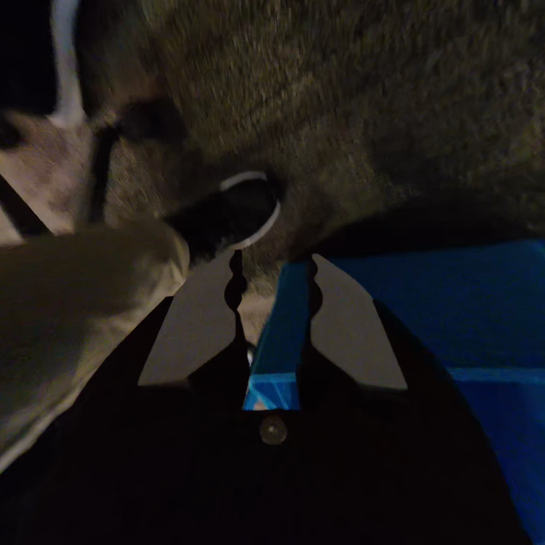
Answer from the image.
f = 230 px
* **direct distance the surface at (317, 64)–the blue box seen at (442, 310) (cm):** 33.8
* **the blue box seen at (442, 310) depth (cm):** 26.4
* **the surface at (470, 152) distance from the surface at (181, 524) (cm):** 42.5
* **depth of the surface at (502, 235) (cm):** 34.5
